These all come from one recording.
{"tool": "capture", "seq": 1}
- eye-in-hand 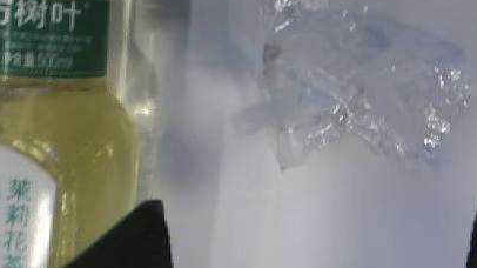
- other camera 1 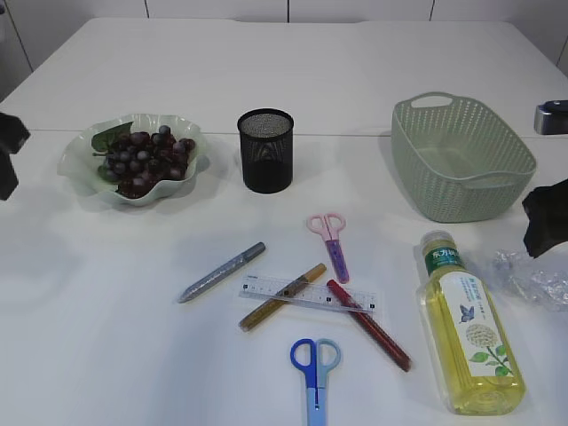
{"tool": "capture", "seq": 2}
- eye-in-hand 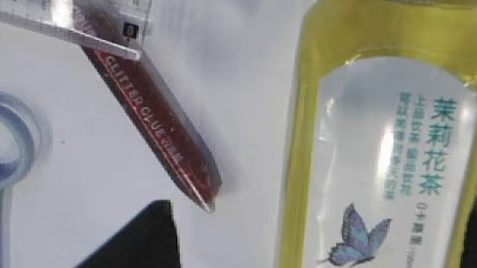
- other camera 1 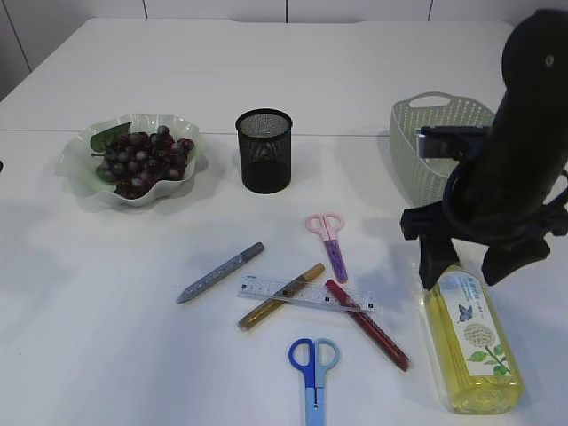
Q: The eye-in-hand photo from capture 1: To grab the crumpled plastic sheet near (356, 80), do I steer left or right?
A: right
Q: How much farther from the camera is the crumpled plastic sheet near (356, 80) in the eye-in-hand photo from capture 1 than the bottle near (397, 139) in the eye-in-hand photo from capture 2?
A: 5.9 cm
